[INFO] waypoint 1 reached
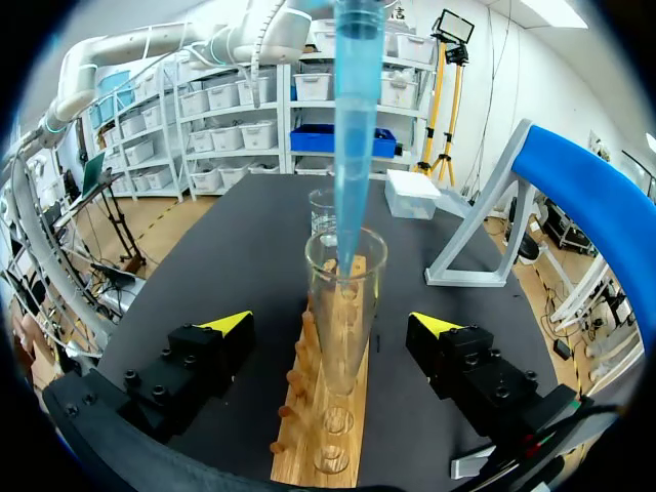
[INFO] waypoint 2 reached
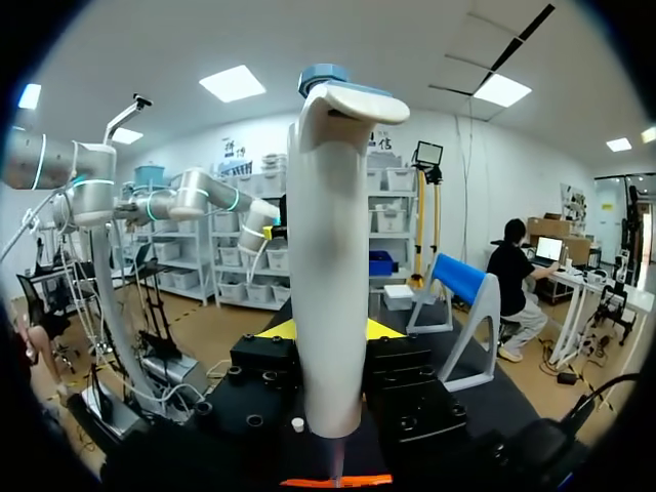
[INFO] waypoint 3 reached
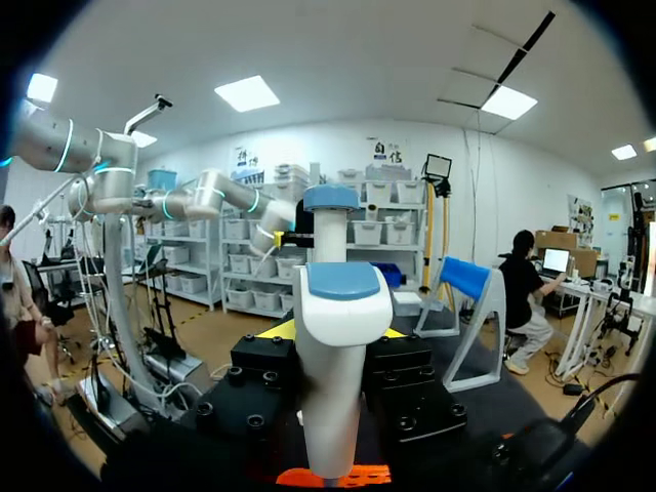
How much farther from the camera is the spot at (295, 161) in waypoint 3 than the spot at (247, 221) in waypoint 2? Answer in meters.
2.142

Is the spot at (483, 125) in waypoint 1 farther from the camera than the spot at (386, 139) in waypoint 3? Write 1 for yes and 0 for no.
0

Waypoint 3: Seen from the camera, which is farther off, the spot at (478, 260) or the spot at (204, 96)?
spot at (478, 260)

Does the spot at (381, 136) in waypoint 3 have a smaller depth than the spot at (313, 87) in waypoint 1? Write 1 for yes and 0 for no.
0

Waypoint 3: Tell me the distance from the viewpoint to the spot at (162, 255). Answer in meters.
2.642

